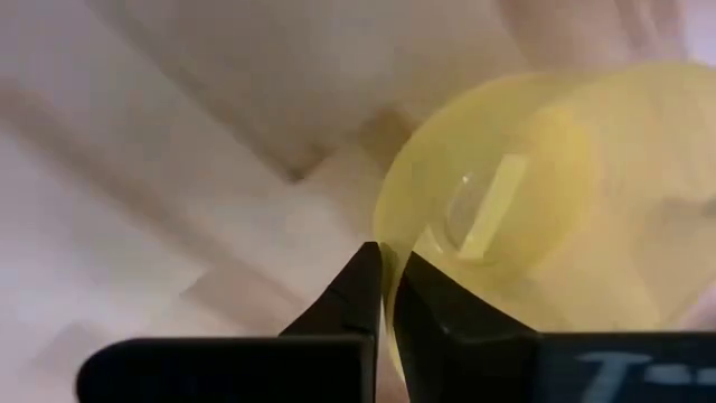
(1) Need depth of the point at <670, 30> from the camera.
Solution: About 139 mm
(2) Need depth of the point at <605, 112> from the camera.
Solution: About 138 mm
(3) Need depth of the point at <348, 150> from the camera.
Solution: About 131 mm
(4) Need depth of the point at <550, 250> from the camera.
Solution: About 158 mm
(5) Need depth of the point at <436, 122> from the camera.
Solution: About 133 mm
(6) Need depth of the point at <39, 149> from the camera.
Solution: About 110 mm
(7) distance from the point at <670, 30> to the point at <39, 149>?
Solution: About 225 mm
